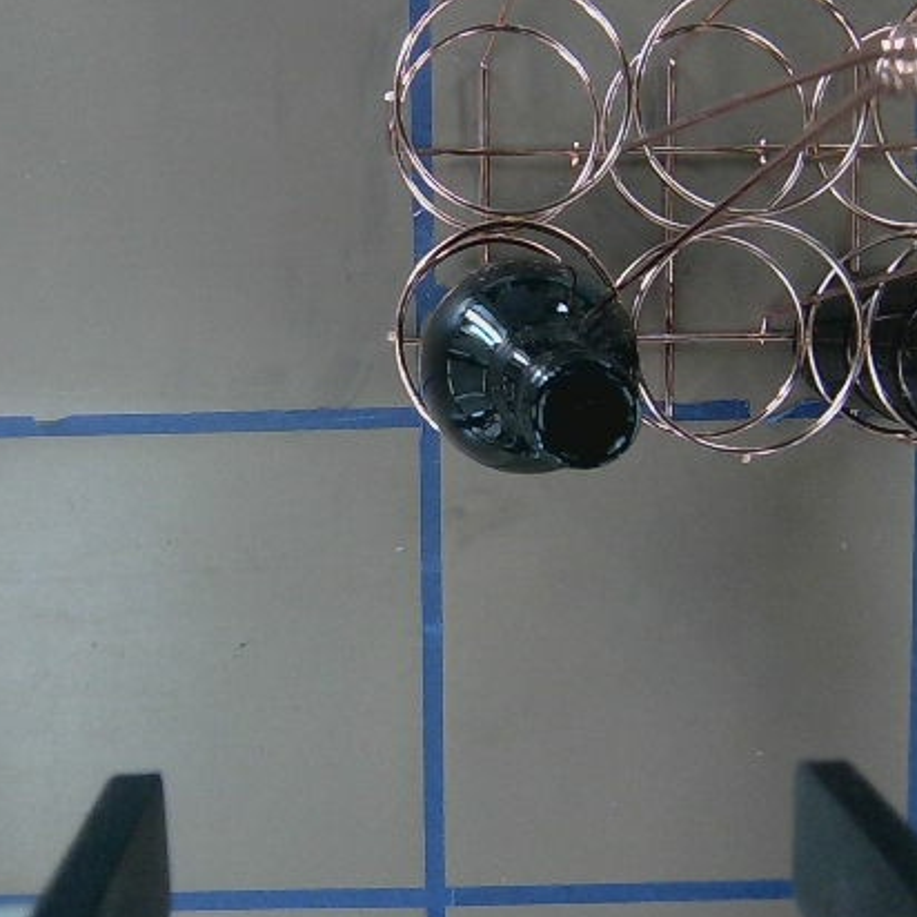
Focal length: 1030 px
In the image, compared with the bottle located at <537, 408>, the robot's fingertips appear lower.
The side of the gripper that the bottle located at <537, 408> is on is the right.
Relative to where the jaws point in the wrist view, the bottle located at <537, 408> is 2.0 in up.
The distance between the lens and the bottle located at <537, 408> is 9.5 in.
